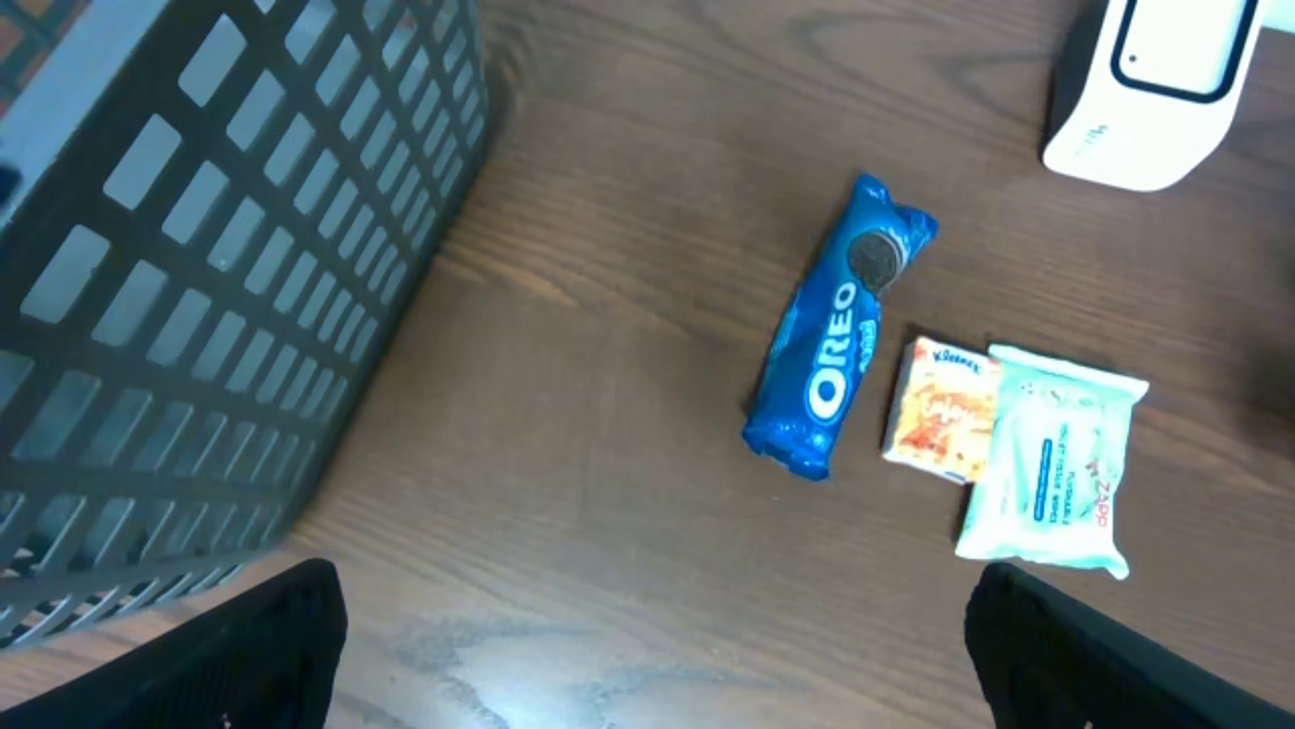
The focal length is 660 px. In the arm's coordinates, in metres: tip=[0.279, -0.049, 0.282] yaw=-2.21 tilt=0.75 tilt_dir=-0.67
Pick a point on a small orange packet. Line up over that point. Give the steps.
Small orange packet: at (945, 391)
Spot straight below the gripper: (631, 569)
Offset right in the image ≈ 0.174 m
Offset up in the image ≈ 0.098 m
Image right, in the arm's axes = (cos(yaw), sin(yaw)) = (cos(-2.21), sin(-2.21)) = (-0.597, -0.803)
Image up, in the arm's axes = (-sin(yaw), cos(yaw)) = (0.803, -0.597)
Move = offset right · image right + offset up · image up = 0.174 · (-0.597, -0.803) + 0.098 · (0.803, -0.597) = (-0.025, -0.198) m
Target = tip + move = (0.279, -0.049) + (-0.025, -0.198) = (0.254, -0.247) m
Length of the move = √((-0.025)² + (-0.198)²) = 0.200 m
Lined up already (within 0.02 m)? 0.200 ≥ 0.02, so no
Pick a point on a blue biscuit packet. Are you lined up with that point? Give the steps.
Blue biscuit packet: at (824, 343)
Spot straight below the gripper: (631, 569)
Offset right in the image ≈ 0.108 m
Offset up in the image ≈ 0.128 m
Image right, in the arm's axes = (cos(yaw), sin(yaw)) = (cos(-2.21), sin(-2.21)) = (-0.597, -0.803)
Image up, in the arm's axes = (-sin(yaw), cos(yaw)) = (0.803, -0.597)
Move = offset right · image right + offset up · image up = 0.108 · (-0.597, -0.803) + 0.128 · (0.803, -0.597) = (0.038, -0.163) m
Target = tip + move = (0.279, -0.049) + (0.038, -0.163) = (0.317, -0.212) m
Length of the move = √(0.038² + (-0.163)²) = 0.167 m
Lined up (within 0.02 m)? 0.167 ≥ 0.02, so no
